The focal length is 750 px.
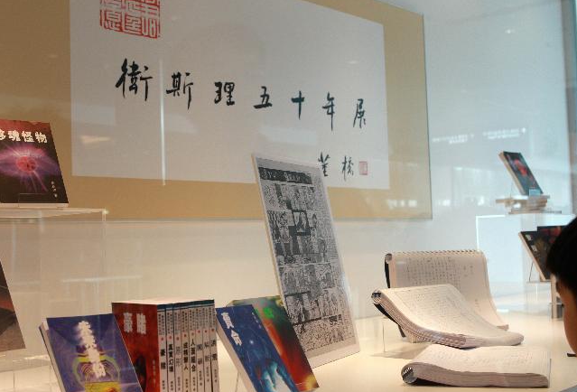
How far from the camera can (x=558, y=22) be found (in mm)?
4003

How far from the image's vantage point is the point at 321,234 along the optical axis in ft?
6.82

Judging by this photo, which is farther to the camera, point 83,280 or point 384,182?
point 384,182

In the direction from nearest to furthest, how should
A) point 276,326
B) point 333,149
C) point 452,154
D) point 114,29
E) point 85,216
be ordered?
1. point 276,326
2. point 85,216
3. point 114,29
4. point 333,149
5. point 452,154

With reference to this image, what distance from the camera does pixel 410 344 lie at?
2292mm

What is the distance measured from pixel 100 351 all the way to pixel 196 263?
3.95 feet

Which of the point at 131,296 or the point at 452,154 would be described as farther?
the point at 452,154

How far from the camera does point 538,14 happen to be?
4000 millimetres

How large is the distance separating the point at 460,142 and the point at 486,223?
43 centimetres

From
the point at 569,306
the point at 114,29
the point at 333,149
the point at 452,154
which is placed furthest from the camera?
the point at 452,154

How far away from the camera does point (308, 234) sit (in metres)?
2.02

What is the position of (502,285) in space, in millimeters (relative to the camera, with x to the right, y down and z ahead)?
(937, 393, 3222)

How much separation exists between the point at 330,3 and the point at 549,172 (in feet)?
5.50

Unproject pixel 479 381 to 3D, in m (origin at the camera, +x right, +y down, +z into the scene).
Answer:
(0.42, 0.41, 1.62)

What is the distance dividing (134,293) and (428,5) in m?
2.12

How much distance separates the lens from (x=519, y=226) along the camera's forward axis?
140 inches

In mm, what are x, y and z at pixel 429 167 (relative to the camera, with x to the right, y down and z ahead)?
(678, -137, 3567)

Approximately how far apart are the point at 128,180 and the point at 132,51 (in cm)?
41

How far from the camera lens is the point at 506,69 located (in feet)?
13.0

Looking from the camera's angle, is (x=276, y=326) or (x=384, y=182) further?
(x=384, y=182)

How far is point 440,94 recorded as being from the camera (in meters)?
3.65

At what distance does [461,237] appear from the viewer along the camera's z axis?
3.71 meters

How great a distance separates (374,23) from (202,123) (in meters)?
1.13
